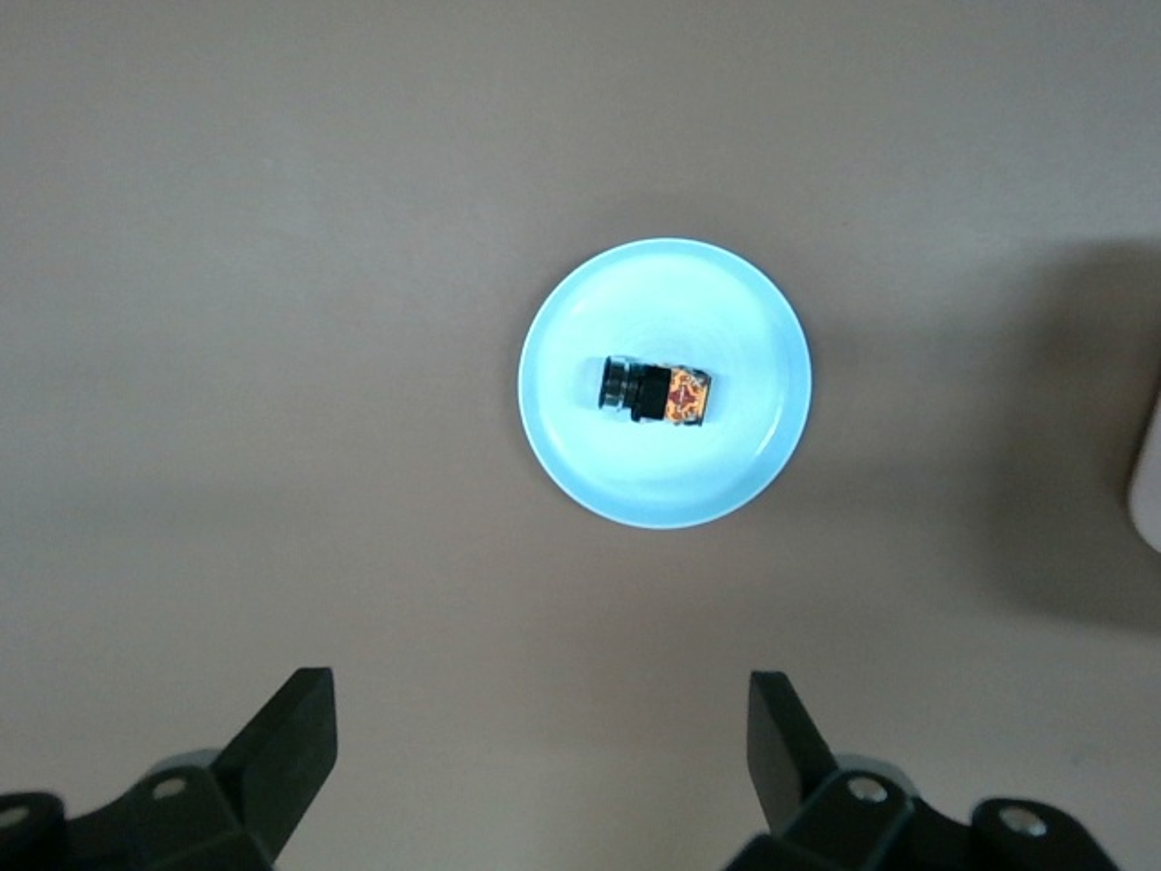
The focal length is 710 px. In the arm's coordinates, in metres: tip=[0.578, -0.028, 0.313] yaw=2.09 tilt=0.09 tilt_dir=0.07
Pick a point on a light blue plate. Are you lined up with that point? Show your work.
Light blue plate: pixel (655, 300)
Where the gripper would land: (589, 456)
Offset right in the image ≈ 0.043 m
Offset up in the image ≈ 0.102 m
Image right, in the arm's axes = (cos(yaw), sin(yaw)) = (cos(2.09), sin(2.09)) = (-0.496, 0.868)
Image up, in the arm's axes = (-sin(yaw), cos(yaw)) = (-0.868, -0.496)
Move = offset right × image right + offset up × image up = 0.043 × (-0.496, 0.868) + 0.102 × (-0.868, -0.496) = (-0.110, -0.013) m
New position = tip + move = (0.578, -0.028) + (-0.110, -0.013) = (0.468, -0.041) m
Length of the move = √((-0.110)² + (-0.013)²) = 0.111 m
Lined up (within 0.02 m)? 0.111 ≥ 0.02, so no
